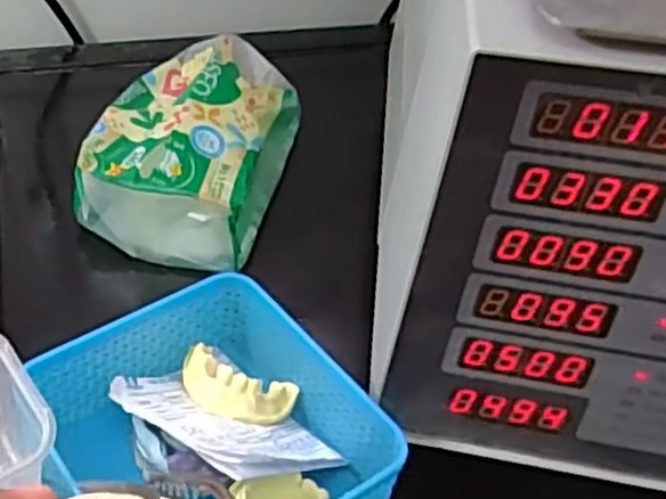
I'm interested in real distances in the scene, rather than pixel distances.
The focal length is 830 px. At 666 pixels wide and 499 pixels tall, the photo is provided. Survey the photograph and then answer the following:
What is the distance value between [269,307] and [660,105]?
0.620 feet

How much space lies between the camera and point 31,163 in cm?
74.7

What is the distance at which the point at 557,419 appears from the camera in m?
0.40

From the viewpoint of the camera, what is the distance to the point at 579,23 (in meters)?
0.29

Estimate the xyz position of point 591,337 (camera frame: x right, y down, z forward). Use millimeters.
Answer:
(103, 36, 370)

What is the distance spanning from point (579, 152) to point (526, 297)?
0.07 metres

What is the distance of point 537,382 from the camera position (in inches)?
15.19

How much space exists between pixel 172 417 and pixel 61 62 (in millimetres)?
392

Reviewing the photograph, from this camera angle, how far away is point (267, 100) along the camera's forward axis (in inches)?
24.22

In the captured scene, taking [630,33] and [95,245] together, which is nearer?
[630,33]

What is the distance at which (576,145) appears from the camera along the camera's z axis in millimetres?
326

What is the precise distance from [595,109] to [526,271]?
71mm

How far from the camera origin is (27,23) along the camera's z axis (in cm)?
66.8

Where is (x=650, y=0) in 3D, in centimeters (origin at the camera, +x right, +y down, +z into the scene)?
(10.4, -8.4, 30.4)

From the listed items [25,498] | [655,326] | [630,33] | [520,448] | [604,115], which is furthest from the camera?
[520,448]

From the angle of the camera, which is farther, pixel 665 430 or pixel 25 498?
pixel 665 430

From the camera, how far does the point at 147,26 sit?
69.0 centimetres

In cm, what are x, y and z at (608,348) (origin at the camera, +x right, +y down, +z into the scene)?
(11.0, 4.0, 37.2)

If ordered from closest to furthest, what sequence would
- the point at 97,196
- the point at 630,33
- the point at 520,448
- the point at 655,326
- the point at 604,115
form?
the point at 630,33, the point at 604,115, the point at 655,326, the point at 520,448, the point at 97,196

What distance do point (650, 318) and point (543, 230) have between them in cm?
5.9

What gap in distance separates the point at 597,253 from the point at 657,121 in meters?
0.06

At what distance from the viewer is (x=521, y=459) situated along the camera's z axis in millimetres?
407

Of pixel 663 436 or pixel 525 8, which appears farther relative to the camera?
pixel 663 436
